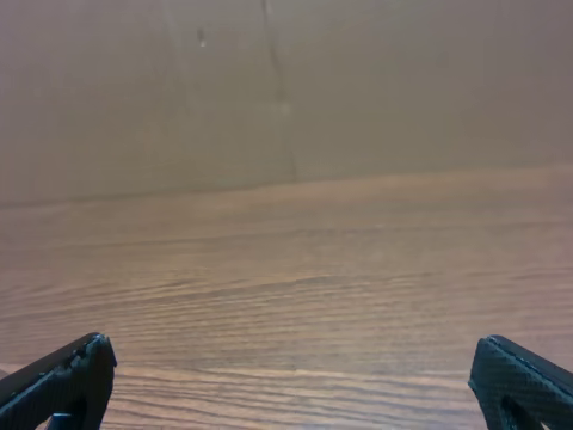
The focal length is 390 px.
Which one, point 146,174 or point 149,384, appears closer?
point 149,384

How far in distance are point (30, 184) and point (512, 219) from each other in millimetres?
808

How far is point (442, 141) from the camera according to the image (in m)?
0.57

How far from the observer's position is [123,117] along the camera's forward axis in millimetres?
636

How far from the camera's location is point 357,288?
1.258 ft

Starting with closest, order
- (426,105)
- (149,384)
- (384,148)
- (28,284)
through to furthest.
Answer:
(149,384), (28,284), (426,105), (384,148)

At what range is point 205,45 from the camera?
1.829ft

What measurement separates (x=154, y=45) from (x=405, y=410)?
56.3cm

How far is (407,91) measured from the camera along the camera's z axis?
1.783 ft

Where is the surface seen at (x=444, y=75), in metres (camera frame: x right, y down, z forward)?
(0.218, -0.191, 0.526)

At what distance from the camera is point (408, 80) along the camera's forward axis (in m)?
0.54

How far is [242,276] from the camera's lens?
1.426 ft

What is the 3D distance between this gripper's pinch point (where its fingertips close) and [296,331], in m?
0.26

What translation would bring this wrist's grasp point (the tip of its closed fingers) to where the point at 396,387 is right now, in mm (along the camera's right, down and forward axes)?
(79, 91, 185)

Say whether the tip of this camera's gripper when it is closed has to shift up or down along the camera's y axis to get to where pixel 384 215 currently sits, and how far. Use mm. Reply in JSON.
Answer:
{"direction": "up", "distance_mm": 34}

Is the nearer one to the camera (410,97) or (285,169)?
(410,97)

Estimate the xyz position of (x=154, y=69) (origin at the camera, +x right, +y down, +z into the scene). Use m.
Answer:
(-0.200, -0.220, 0.587)

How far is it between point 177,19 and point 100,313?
1.331 ft

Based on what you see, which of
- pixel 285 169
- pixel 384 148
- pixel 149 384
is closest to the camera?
pixel 149 384

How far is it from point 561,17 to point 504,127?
0.475ft

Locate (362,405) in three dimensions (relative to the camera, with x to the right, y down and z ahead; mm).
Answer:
(54, 135, 272)

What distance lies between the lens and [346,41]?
1.722ft

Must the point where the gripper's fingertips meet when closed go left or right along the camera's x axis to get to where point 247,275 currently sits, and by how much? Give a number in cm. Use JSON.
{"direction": "left", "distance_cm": 4.4}

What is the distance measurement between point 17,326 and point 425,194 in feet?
1.70

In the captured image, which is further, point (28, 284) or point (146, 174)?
point (146, 174)

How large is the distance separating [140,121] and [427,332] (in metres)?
0.54

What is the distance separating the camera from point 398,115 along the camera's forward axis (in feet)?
1.84
